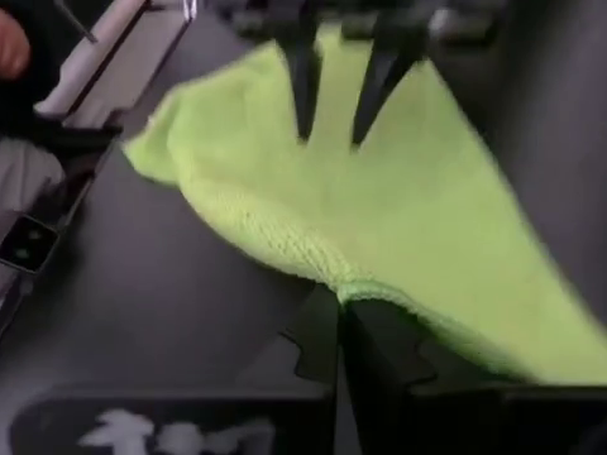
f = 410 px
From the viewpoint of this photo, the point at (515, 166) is 26.6 cm away.
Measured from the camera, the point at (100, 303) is 32.9 cm away.
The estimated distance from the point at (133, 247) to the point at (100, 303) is 5.3 cm.
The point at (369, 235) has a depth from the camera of 25.4 cm.
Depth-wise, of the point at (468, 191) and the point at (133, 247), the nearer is the point at (468, 191).
